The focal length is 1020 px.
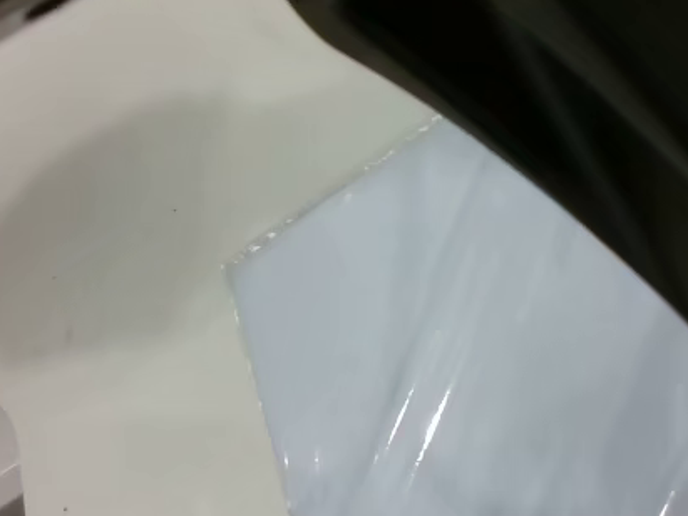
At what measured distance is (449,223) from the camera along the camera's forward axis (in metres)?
0.344

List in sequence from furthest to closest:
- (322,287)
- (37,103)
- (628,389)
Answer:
1. (37,103)
2. (322,287)
3. (628,389)

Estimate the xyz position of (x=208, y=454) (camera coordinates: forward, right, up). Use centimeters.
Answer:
(36.2, -4.8, -7.0)

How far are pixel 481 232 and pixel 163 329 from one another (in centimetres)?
14.0

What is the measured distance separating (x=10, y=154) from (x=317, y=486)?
0.272 metres

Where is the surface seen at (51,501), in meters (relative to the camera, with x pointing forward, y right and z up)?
(0.398, -0.114, -0.095)

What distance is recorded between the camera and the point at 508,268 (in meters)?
0.322

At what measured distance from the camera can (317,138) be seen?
1.302ft

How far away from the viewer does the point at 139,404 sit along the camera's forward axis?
0.392 meters

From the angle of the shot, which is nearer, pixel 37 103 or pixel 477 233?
pixel 477 233

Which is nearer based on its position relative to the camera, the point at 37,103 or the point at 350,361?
the point at 350,361

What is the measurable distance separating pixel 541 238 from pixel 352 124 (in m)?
0.101

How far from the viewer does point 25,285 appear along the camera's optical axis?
0.464 m

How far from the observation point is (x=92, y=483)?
15.33 inches

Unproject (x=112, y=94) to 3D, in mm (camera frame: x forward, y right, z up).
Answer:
(485, -108, 76)

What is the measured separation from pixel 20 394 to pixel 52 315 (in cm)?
3.6

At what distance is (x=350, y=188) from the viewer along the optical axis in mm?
376

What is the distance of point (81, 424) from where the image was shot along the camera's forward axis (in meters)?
0.406

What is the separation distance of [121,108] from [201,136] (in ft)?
0.201

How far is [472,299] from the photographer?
326mm

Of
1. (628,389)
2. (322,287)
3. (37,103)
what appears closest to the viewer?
(628,389)

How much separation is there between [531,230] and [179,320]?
0.149 meters
